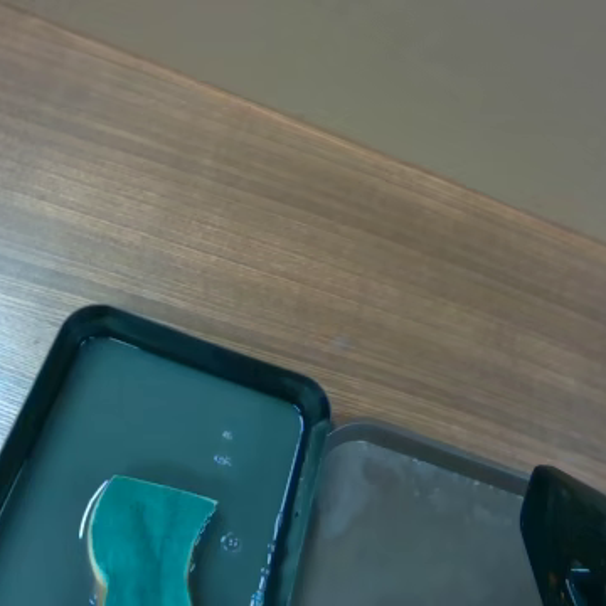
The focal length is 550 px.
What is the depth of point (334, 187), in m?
0.505
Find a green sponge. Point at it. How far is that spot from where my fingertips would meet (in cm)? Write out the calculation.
Where the fingertips would meet: pixel (246, 497), depth ~ 9.5 cm
Green sponge: pixel (147, 515), depth ~ 32.7 cm
Forward = object depth - fingertip depth = 32.7 - 9.5 = 23.2 cm
Right of the fingertips ~ -6.2 cm
Down from the fingertips ~ 9.4 cm
Total distance = sqrt(forward**2 + right**2 + down**2) = sqrt(23.2**2 + (-6.2)**2 + 9.4**2) = 25.8 cm
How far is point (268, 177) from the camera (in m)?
0.494
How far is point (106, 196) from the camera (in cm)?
45.0
